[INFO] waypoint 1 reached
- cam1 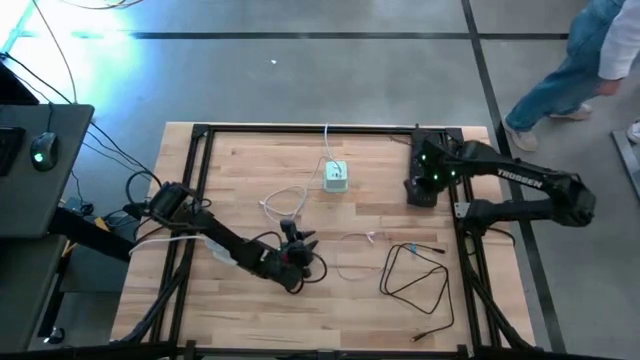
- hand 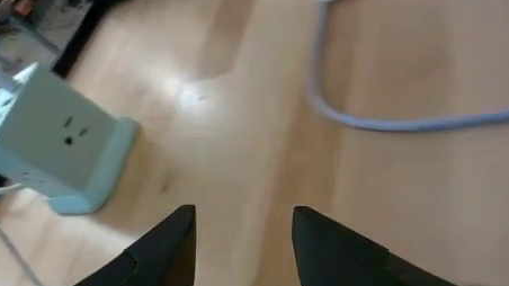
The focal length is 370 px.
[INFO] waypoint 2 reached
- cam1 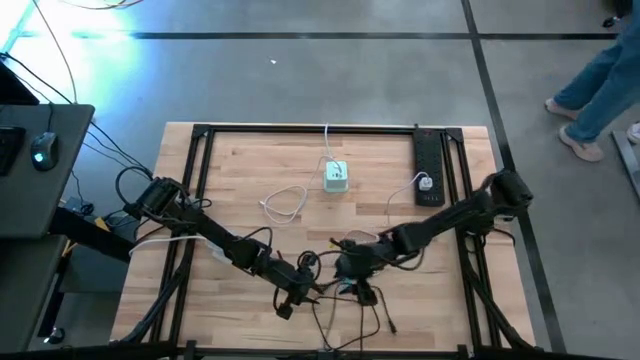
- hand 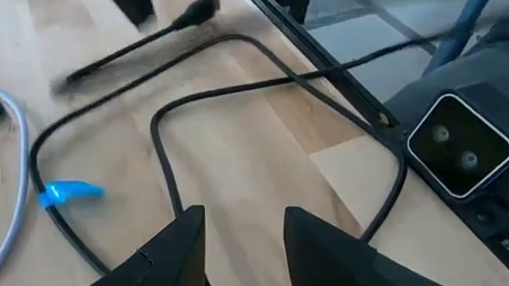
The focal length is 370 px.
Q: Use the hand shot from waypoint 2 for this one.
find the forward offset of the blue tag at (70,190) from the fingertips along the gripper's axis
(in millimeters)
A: 78
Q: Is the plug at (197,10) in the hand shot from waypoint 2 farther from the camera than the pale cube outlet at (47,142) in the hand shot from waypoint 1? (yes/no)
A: yes
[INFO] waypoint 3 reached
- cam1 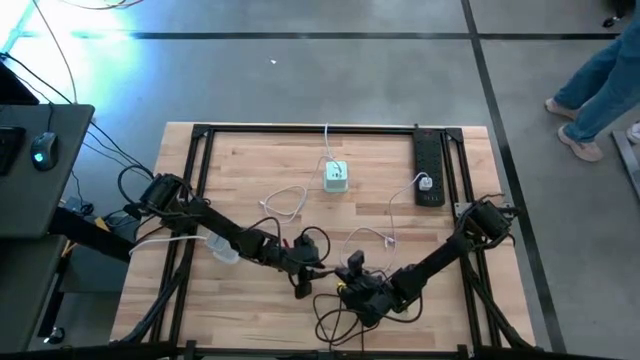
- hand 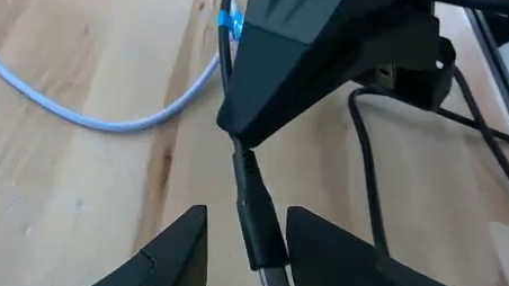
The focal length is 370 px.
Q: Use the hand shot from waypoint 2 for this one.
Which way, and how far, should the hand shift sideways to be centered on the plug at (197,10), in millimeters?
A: left: 25
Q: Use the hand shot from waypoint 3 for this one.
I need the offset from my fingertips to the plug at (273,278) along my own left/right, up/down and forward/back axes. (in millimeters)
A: right: 6, down: 7, back: 17
